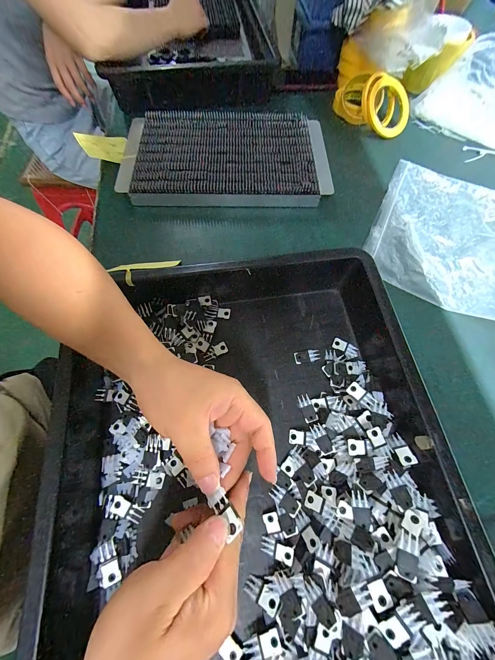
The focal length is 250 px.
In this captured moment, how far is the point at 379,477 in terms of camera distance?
0.249m

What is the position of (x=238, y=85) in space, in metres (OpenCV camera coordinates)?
(-0.020, -0.560, 0.565)

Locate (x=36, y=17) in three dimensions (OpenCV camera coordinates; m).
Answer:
(-0.405, -0.600, 0.474)

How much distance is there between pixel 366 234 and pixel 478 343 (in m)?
0.238

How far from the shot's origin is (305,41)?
655mm

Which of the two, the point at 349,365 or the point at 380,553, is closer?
the point at 380,553

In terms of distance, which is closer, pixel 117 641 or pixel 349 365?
pixel 117 641

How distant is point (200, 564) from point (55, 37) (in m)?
0.887

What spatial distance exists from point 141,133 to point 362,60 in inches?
20.42

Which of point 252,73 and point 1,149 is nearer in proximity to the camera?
point 252,73

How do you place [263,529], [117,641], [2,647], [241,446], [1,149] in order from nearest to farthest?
[117,641] → [241,446] → [263,529] → [2,647] → [1,149]

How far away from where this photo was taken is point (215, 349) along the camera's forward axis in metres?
0.332

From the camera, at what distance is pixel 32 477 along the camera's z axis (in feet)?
0.907

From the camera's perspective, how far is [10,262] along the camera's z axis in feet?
0.709

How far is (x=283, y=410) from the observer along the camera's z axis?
0.312 m

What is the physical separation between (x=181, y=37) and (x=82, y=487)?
899 millimetres

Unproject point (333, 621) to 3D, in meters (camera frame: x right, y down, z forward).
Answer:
(0.071, 0.242, 0.205)

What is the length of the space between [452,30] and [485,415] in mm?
876

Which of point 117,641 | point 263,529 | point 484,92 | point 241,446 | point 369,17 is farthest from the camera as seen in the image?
point 484,92

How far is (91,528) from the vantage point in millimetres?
255

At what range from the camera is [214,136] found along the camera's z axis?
0.473m

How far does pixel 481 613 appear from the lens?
0.195 meters

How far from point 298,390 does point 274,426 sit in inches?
2.12
